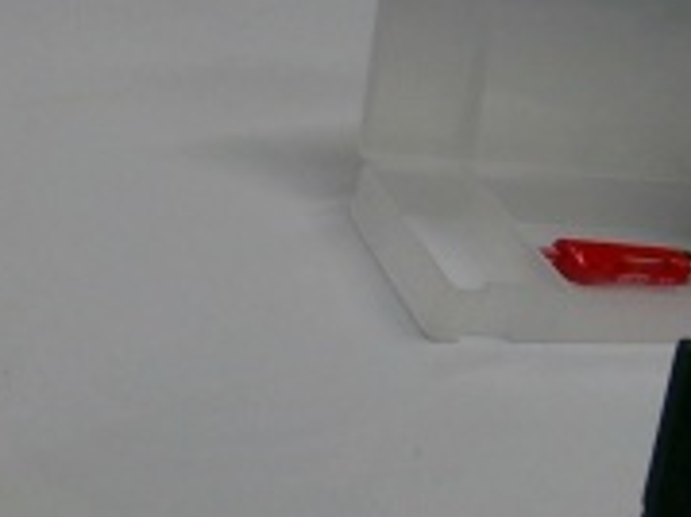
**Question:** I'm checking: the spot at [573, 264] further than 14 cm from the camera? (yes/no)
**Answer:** yes

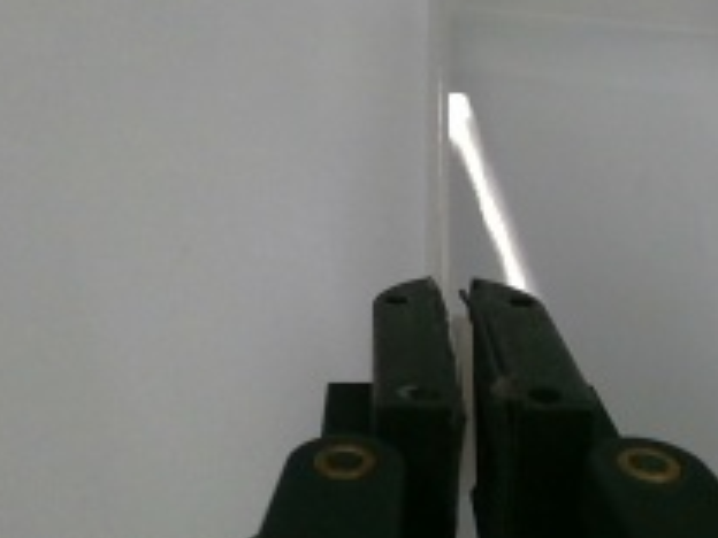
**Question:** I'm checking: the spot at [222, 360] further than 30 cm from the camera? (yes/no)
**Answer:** no

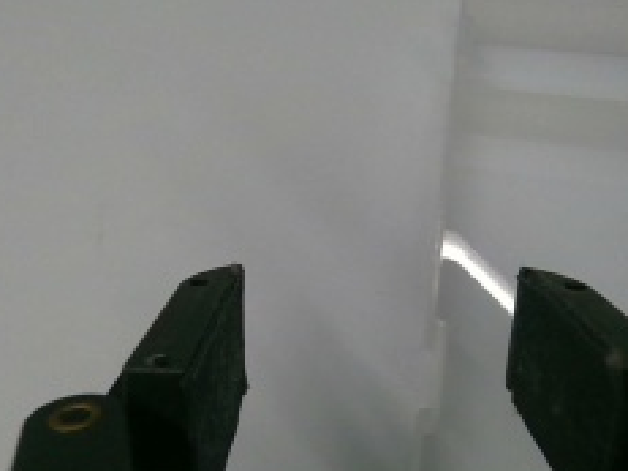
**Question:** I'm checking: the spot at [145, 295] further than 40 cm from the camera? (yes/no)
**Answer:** no

